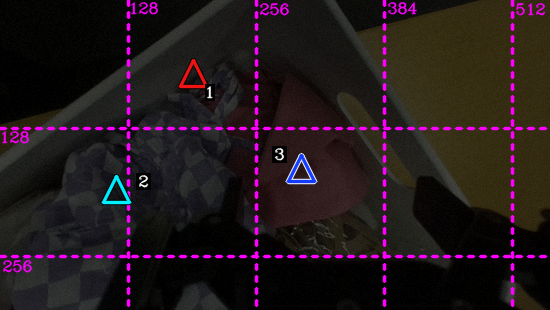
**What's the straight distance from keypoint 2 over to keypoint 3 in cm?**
13.4

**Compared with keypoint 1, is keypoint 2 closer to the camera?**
yes

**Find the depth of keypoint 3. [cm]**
25.2

